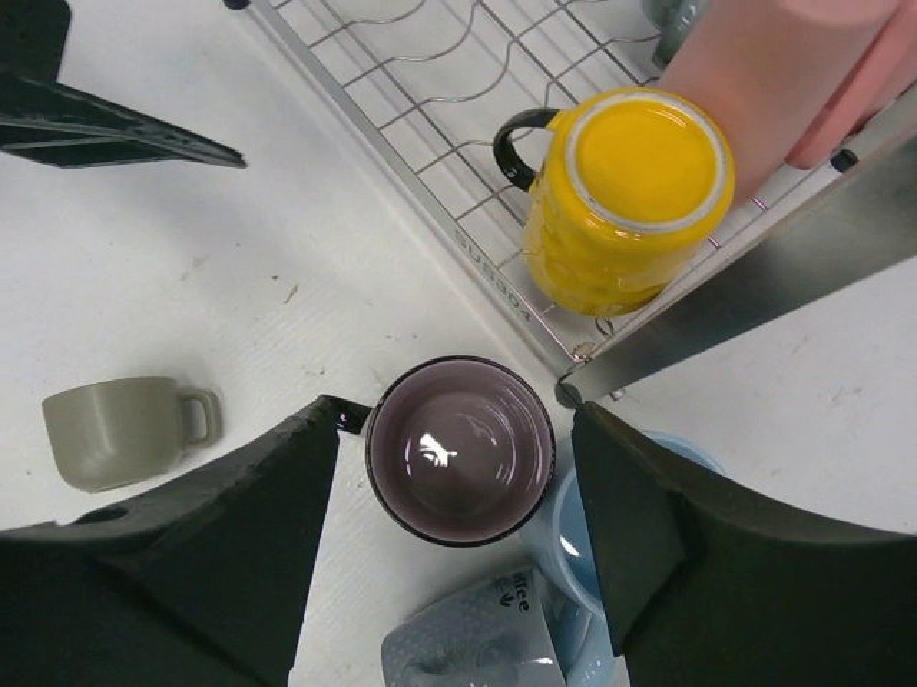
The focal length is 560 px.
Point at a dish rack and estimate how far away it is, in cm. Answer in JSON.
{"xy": [427, 75], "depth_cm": 40.1}
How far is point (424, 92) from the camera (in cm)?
39.9
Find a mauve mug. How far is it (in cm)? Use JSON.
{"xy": [460, 435], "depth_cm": 34.2}
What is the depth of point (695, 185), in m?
0.236
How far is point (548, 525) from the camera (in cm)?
25.9
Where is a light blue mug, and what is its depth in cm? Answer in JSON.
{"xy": [555, 537], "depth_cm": 25.4}
